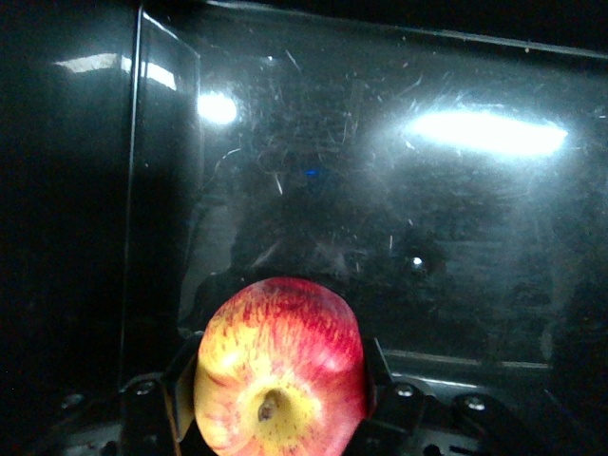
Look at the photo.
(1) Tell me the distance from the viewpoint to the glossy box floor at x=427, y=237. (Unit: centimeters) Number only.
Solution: 18.0
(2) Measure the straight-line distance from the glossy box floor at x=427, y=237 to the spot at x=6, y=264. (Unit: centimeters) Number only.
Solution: 17.0
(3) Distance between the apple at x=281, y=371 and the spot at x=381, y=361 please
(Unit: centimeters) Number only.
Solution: 4.1
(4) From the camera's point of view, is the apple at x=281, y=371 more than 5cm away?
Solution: Yes
